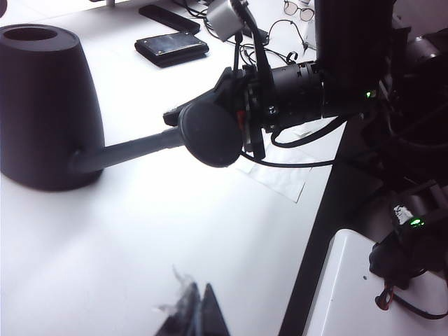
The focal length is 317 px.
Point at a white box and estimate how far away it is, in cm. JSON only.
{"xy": [350, 280], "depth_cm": 43.7}
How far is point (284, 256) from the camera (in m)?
0.435
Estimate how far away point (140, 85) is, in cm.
63.5
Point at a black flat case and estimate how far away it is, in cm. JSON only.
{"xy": [172, 48], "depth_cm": 72.7}
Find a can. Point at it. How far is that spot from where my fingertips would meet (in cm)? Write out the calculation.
Where the fingertips would meet: at (198, 296), depth ≈ 9.5 cm
Can: at (43, 105), depth ≈ 33.9 cm
Ahead = object depth - fingertip depth = 33.9 - 9.5 = 24.4 cm
Right of the fingertips ≈ -18.9 cm
Down from the fingertips ≈ -10.5 cm
Total distance = √(ahead² + right² + down²) = √(24.4² + (-18.9)² + (-10.5)²) = 32.6 cm
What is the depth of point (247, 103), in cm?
28.1
